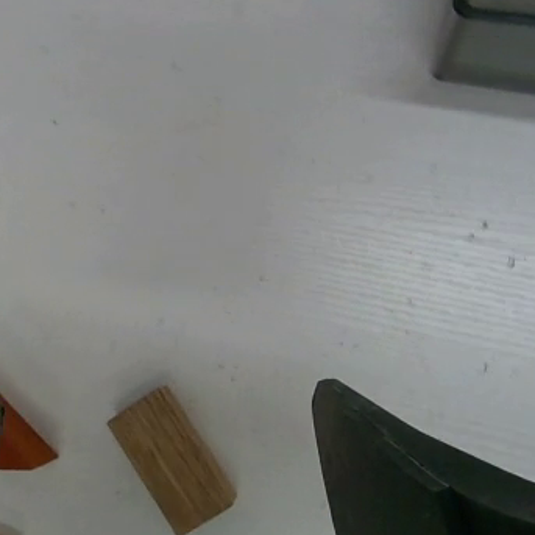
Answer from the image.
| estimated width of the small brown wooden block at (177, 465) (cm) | 3.1 |
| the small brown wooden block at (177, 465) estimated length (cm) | 5.8 |
